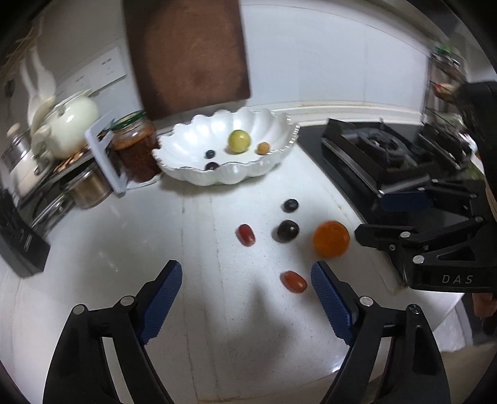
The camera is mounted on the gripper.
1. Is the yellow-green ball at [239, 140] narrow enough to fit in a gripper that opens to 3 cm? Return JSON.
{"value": false}
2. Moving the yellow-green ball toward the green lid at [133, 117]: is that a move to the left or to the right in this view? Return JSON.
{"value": "left"}
